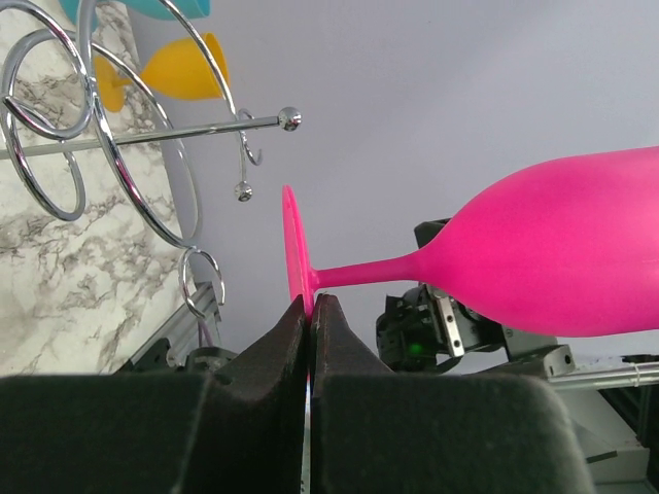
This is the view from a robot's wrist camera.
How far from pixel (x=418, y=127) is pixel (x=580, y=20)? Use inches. I'd say 12 inches.
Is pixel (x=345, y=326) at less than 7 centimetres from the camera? nope
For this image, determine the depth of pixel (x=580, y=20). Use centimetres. About 65 centimetres from the camera.
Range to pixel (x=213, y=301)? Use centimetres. Roughly 85 centimetres from the viewpoint.
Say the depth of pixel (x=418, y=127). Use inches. 28 inches or so.
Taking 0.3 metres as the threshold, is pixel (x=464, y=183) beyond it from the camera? yep
